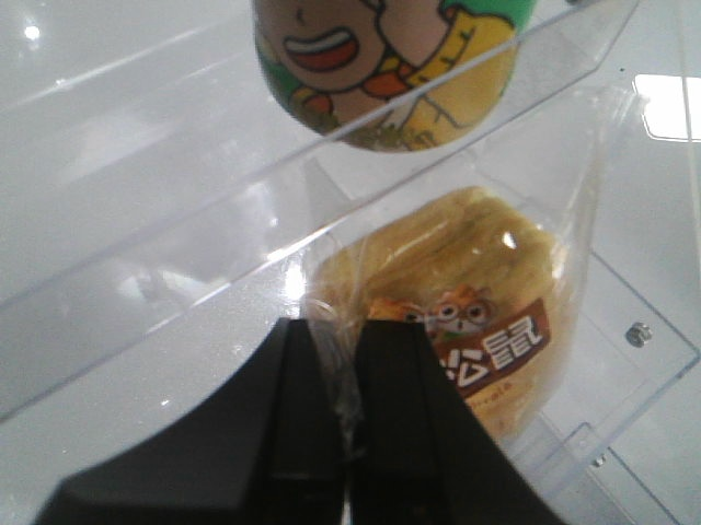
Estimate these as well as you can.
Compared with the surface at [425, 82], is the surface at [150, 444] farther from the camera?
no
What is the distance between the camera and the surface at [609, 295], in centimeters? Digits only.
33.5
Judging by depth only, is the surface at [329, 102] nearer to the viewer than the surface at [386, 368]?
no
Is it the surface at [409, 44] or the surface at [125, 218] that's farther from the camera?
surface at [125, 218]
Distance of the surface at [386, 368] relative to the surface at [609, 295], in centimeters? Digits only.
28.5
